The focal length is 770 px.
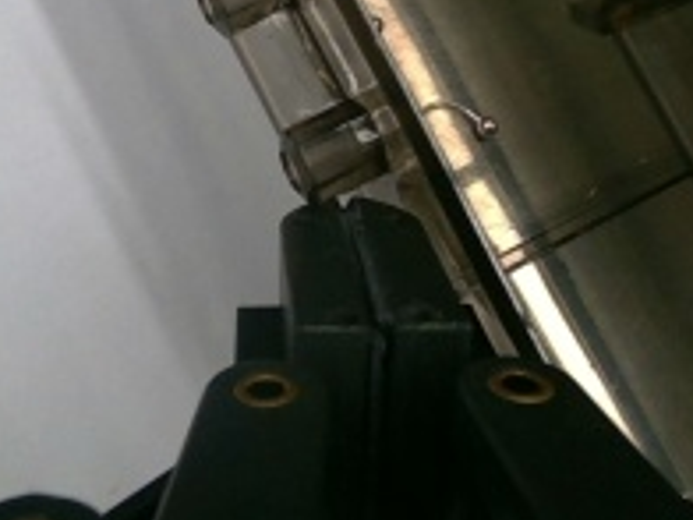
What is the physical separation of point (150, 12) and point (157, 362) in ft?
0.228

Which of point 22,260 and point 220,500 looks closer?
point 220,500

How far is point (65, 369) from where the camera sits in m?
0.140

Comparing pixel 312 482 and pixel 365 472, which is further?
pixel 365 472

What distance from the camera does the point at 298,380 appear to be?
0.072 meters

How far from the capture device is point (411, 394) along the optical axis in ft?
0.256

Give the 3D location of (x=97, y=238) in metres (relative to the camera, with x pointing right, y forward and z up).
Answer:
(-0.048, 0.143, 0.004)

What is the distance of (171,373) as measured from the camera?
14.3 cm

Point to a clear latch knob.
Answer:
(334, 153)

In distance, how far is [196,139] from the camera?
149mm

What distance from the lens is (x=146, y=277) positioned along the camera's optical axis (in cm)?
14.4

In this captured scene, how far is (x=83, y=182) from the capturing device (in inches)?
5.65

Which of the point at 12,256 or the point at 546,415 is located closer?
the point at 546,415

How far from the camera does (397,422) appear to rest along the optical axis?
0.258ft

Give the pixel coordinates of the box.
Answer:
[659, 139]

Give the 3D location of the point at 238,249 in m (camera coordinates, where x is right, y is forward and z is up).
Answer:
(-0.021, 0.148, 0.002)

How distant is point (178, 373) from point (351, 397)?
7.3 centimetres

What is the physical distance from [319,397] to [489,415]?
0.048ft

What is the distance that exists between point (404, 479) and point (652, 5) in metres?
0.051
